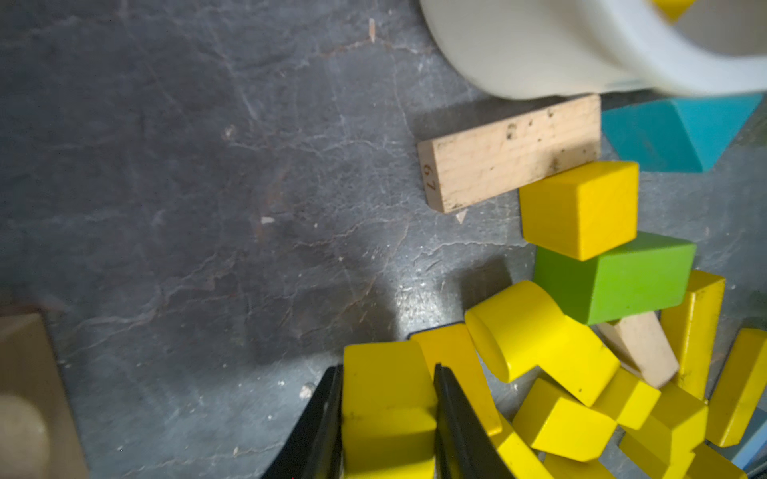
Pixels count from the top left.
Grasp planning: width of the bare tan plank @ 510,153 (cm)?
Around 2.4 centimetres, I'd say.
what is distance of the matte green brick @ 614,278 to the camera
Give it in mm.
About 106 millimetres from the camera.
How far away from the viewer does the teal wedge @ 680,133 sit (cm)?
Looks like 10.4 centimetres.
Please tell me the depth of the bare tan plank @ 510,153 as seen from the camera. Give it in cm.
Close to 9.9 centimetres.
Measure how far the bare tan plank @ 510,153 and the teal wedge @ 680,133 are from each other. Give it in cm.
Just about 7.0 centimetres.
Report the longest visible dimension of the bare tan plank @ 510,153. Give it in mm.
Maybe 76 millimetres.
